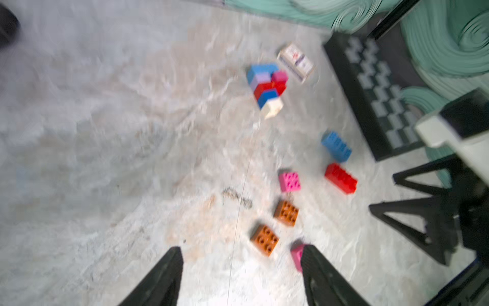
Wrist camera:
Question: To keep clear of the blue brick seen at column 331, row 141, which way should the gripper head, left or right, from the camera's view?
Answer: left

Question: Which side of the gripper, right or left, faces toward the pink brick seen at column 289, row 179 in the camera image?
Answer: right

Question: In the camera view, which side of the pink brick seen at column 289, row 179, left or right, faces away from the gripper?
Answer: right

